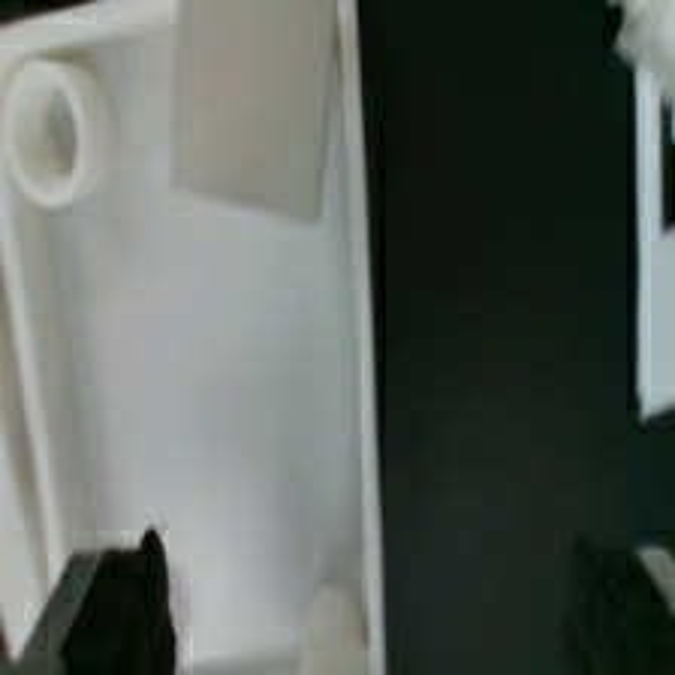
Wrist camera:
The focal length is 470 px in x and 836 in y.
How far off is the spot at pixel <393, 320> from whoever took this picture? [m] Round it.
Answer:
~0.24 m
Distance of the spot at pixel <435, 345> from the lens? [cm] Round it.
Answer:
~24 cm
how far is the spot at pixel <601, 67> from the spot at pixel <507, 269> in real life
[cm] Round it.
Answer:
~7 cm
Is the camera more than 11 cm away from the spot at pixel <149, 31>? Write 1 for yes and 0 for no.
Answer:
1
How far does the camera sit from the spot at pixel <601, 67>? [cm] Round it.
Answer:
~22 cm
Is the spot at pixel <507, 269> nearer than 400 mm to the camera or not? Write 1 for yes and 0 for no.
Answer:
1
